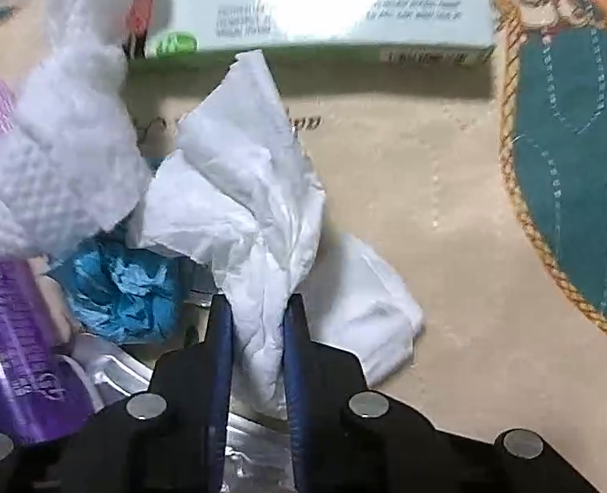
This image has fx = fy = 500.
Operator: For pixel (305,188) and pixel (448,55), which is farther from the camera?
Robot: Pixel (448,55)
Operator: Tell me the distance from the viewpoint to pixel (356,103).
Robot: About 14.8 centimeters
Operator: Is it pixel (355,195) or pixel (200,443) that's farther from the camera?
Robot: Pixel (355,195)
